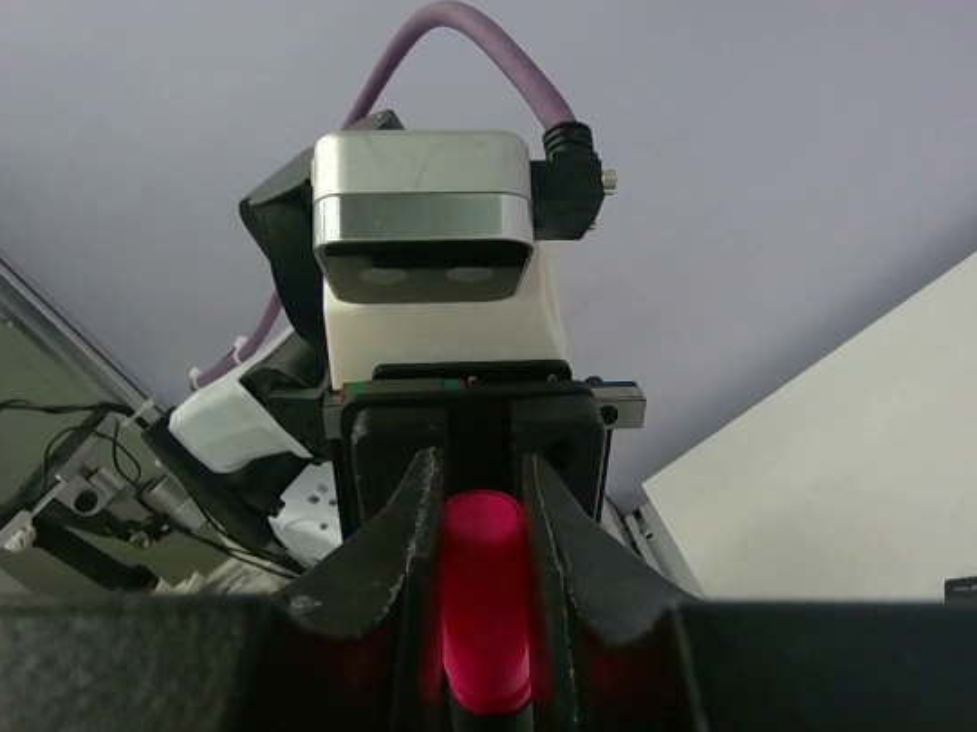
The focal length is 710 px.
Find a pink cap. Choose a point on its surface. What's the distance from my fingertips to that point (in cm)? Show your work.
Where the fingertips would meet: pixel (486, 474), depth ≈ 14.9 cm
Pink cap: pixel (484, 550), depth ≈ 11.6 cm
Ahead = object depth - fingertip depth = 11.6 - 14.9 = -3.3 cm
Right of the fingertips ≈ 0.0 cm
Down from the fingertips ≈ 0.8 cm
Straight-line distance = sqrt(ahead^2 + right^2 + down^2) = sqrt((-3.3)^2 + 0.0^2 + 0.8^2) = 3.4 cm
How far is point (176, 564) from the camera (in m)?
1.273
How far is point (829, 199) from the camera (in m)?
0.685
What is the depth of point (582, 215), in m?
0.149
